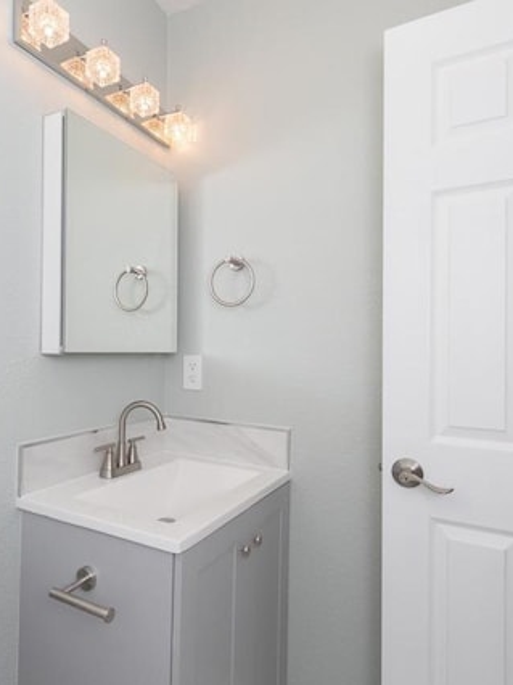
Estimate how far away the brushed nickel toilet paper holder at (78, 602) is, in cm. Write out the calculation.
Endpoints: (49, 590), (114, 618)
True size ≈ 15.5 cm
Size in the image = √((114 - 49)² + (618 - 590)²) = 71 px
Focal length ≈ 450 px
Distance from the camera = focal length · true size / size in the image = 450 · 15.5 / 71 = 98.2 cm
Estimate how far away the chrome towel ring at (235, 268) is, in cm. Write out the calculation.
Endpoints: (233, 255), (233, 308)
True size ≈ 17.5 cm
Size in the image = 308 - 255 = 53 px
Distance from the camera = focal length · true size / size in the image = 450 · 17.5 / 53 = 148.6 cm
